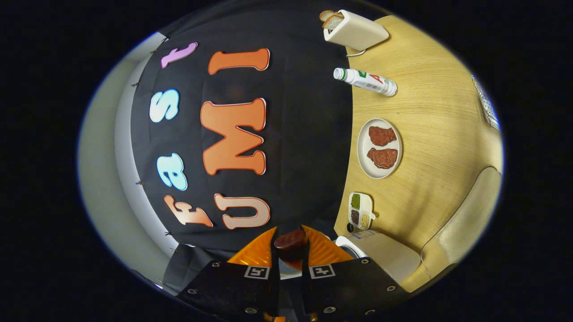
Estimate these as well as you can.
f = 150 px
Query: Given 1000 mm, is the spot at pixel (252,207) nearer the camera than that?
Result: Yes.
Query: What's the camera depth reading for the dark spoon handle at (291,240)? Use mm.
Result: 100 mm.
Query: What's the distance from my viewpoint to the spot at pixel (406,129)? Use mm.
Result: 271 mm.
Query: Depth-wise, the spot at pixel (188,254) or the spot at pixel (276,265): which comes first?
Result: The spot at pixel (276,265).
Query: Need depth of the spot at pixel (313,236) from the camera. Use mm.
Result: 112 mm.
